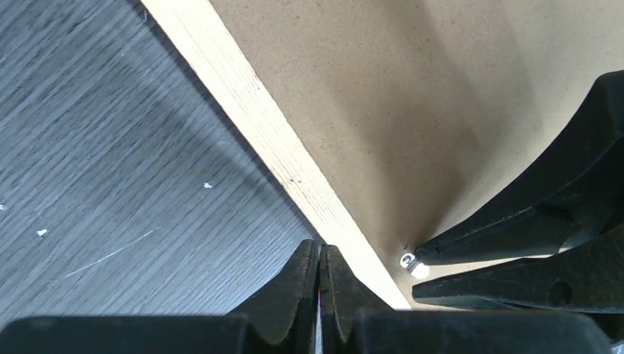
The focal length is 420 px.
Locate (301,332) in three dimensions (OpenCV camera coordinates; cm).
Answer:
(-0.2, 2.9, 7.5)

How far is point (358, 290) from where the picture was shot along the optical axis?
9.5 cm

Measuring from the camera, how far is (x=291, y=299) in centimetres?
8.8

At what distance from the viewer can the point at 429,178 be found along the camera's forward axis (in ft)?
0.61

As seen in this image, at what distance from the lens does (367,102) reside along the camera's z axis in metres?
0.16

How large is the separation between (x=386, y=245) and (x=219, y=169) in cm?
8.4

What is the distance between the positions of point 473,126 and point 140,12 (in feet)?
0.45

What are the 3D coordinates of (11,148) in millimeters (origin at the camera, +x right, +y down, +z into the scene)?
(-89, -8, 125)

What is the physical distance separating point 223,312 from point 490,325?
0.549 ft

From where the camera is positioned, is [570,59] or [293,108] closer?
[293,108]

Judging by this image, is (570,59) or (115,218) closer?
(115,218)

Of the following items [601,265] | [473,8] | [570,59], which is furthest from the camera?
[570,59]

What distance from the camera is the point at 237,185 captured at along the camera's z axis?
0.526 ft

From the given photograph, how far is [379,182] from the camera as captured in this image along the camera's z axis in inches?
6.89

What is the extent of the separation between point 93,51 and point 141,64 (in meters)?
0.01

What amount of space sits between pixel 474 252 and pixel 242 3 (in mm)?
138

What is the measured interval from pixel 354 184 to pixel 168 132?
0.241 feet

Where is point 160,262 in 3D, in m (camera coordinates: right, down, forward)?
(-0.059, 0.033, 0.160)

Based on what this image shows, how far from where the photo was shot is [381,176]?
0.17m

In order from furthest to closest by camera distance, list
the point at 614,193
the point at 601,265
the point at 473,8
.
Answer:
the point at 473,8 > the point at 614,193 > the point at 601,265

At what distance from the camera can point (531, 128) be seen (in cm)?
19.7

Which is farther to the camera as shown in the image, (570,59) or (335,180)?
(570,59)

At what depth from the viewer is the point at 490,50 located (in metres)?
0.17
